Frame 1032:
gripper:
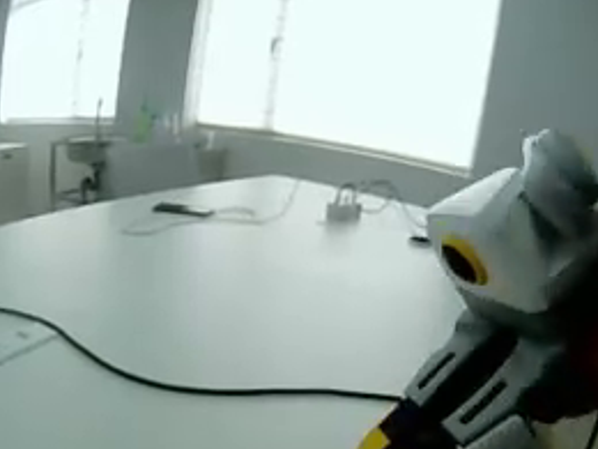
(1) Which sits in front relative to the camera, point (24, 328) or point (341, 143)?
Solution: point (24, 328)
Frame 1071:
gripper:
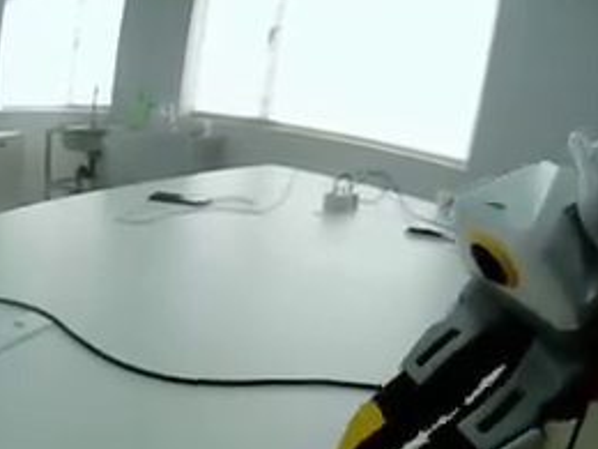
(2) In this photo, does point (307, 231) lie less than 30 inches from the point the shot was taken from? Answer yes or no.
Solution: no
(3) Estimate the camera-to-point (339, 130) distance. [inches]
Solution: 110.3 inches
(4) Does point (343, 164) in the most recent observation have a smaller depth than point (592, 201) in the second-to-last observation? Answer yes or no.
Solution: no
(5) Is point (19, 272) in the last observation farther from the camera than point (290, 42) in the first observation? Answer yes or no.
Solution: no
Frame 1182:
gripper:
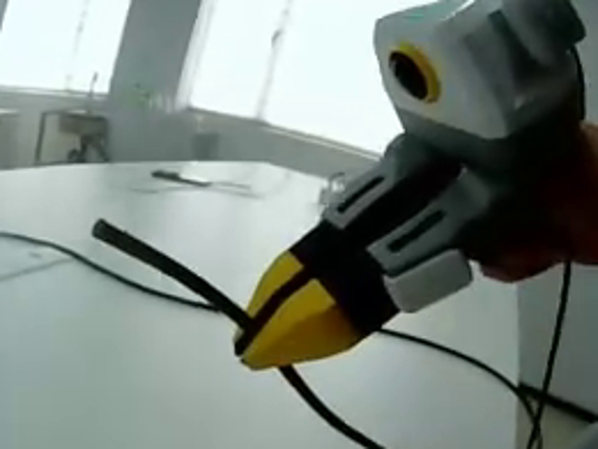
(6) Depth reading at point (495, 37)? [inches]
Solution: 6.4 inches
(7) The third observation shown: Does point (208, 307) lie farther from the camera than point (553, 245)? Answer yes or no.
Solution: yes
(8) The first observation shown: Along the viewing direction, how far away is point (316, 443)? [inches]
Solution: 17.2 inches
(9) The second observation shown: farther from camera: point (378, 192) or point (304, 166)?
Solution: point (304, 166)
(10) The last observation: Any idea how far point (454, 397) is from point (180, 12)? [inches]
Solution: 133.3 inches
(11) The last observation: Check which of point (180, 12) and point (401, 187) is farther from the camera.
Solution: point (180, 12)
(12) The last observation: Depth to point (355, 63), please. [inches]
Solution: 109.4 inches
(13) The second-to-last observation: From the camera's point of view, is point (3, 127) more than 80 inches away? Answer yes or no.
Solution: yes
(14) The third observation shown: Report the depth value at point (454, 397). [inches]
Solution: 18.8 inches
